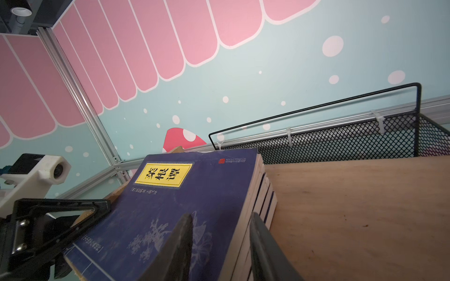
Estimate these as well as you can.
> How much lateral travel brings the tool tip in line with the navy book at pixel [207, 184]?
Should be 1.1 cm left.
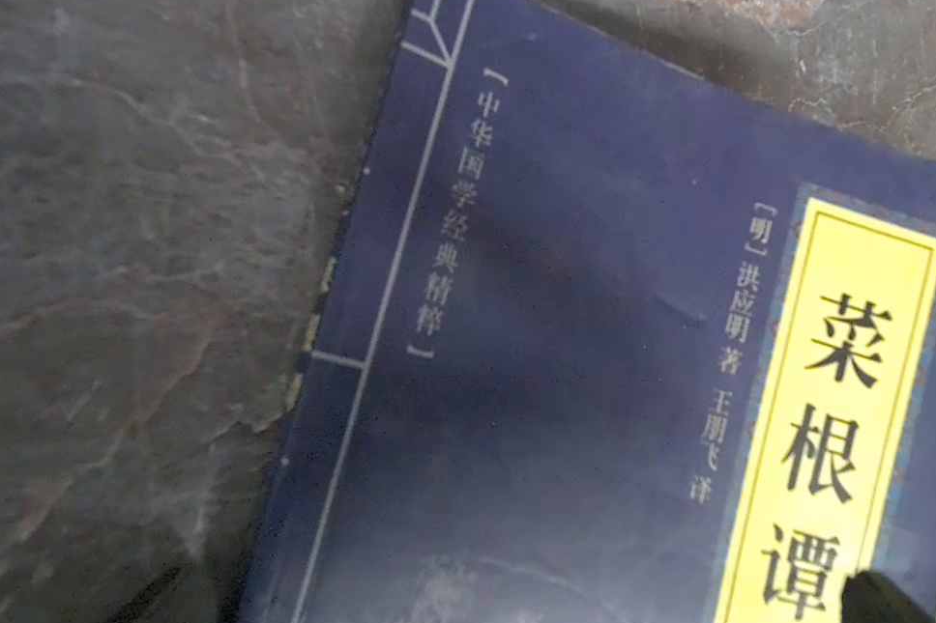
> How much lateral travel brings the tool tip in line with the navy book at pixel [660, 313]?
Should be 2.8 cm right.
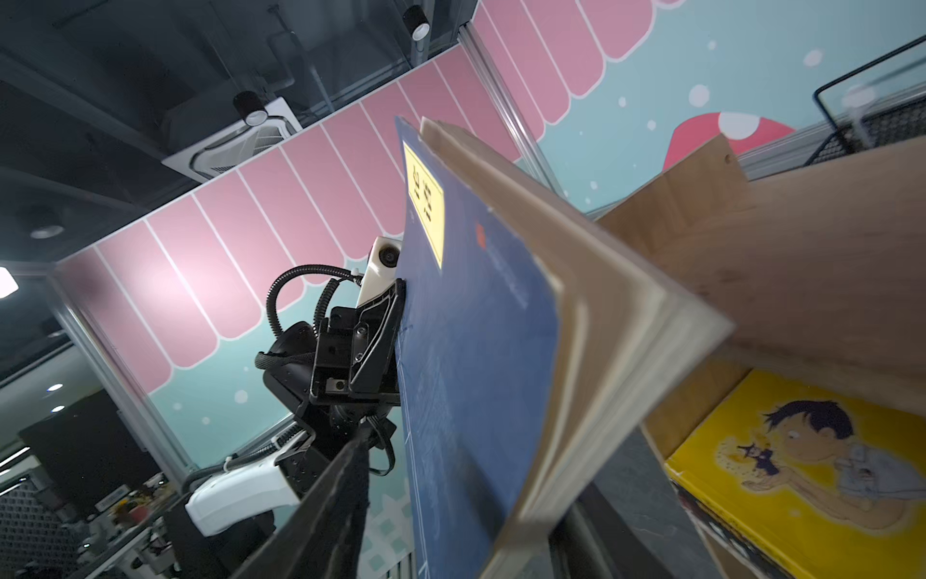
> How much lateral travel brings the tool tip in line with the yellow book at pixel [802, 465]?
Should be 25.1 cm right.
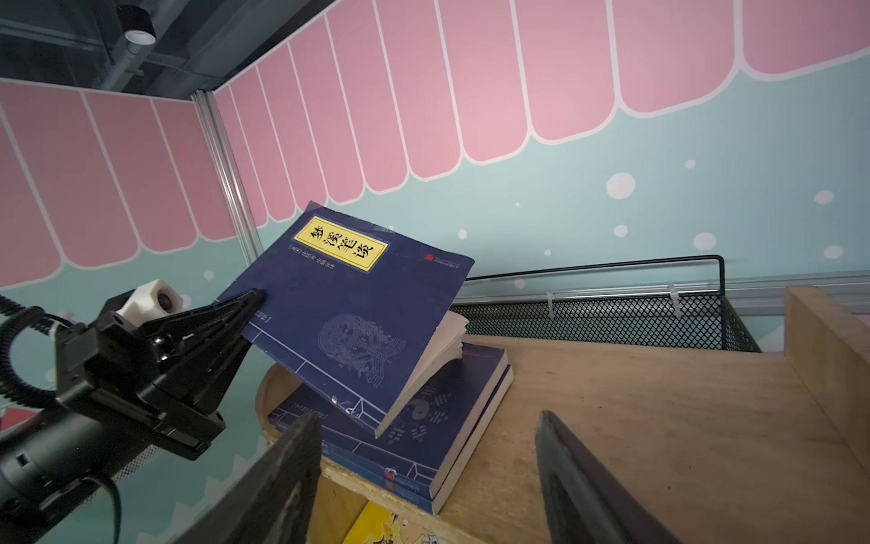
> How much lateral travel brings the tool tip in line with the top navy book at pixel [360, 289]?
Should be 4.9 cm left.
